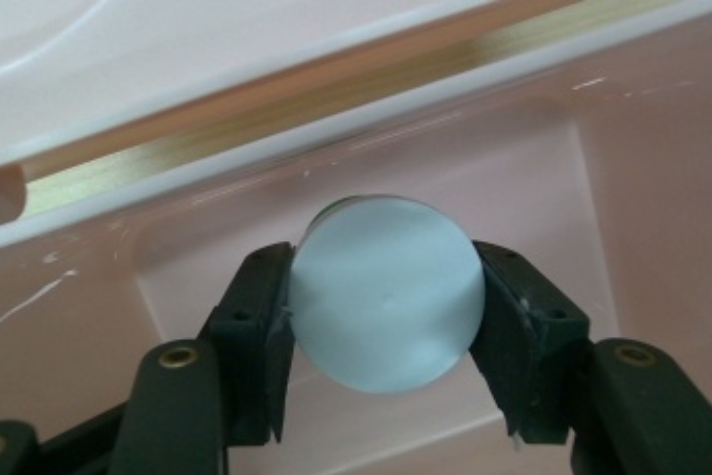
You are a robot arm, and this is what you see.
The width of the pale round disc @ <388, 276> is 3.8 cm.
